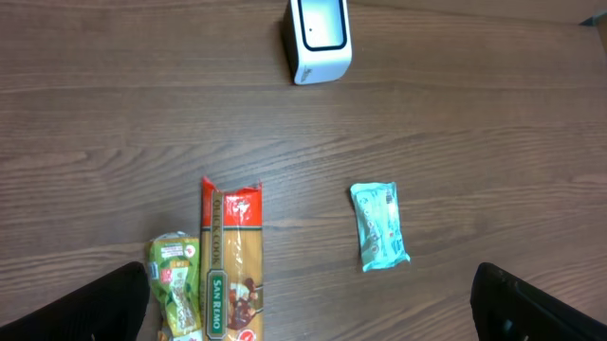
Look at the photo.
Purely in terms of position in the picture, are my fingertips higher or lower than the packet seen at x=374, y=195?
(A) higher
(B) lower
B
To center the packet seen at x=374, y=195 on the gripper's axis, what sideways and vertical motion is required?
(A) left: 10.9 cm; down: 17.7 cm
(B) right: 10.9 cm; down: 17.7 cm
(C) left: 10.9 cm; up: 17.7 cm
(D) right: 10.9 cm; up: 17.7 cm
B
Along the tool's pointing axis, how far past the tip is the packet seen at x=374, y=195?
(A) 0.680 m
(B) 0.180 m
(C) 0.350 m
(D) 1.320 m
C
